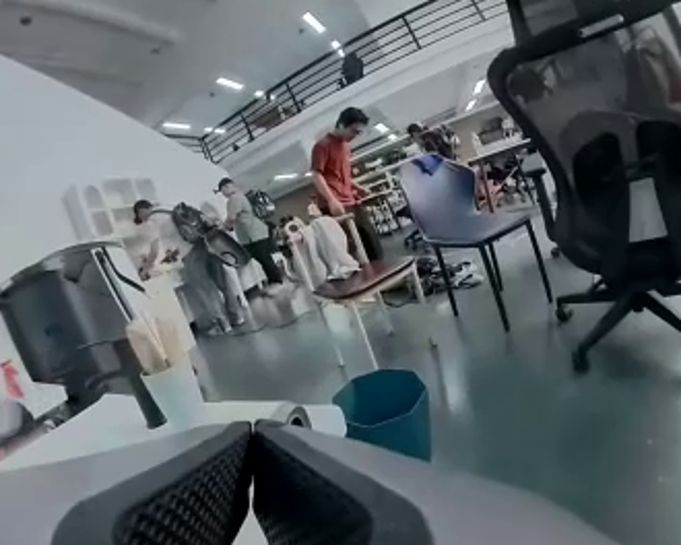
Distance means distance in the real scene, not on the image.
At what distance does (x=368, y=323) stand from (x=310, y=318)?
0.62m

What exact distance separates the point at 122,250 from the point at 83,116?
2.12 meters

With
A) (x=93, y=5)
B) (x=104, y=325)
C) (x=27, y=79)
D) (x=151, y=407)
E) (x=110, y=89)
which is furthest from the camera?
(x=110, y=89)

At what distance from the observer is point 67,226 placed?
6.331ft

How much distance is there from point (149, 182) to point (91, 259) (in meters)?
2.05

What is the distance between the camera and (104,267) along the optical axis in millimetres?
1299

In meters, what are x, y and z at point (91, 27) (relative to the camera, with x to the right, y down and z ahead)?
(-4.037, -4.366, 3.355)

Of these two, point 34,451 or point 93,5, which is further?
point 93,5

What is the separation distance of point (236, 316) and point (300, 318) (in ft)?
2.33

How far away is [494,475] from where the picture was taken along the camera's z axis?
715mm

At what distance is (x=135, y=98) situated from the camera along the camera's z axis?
5246 mm

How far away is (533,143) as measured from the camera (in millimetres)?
710

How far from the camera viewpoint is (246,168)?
19.737 ft

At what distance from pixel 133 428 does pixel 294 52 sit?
738.0cm

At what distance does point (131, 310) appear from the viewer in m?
1.40

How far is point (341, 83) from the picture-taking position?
5.71 m

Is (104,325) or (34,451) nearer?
(34,451)

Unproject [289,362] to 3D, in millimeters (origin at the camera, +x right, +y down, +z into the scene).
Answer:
(-283, 530, 1778)

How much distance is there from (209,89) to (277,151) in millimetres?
2309

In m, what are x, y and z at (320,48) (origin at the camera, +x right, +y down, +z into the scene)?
(-0.203, -4.871, 5.936)

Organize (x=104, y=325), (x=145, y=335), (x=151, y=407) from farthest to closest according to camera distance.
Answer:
(x=104, y=325) > (x=151, y=407) > (x=145, y=335)

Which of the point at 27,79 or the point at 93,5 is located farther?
the point at 93,5

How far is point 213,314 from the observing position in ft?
8.65
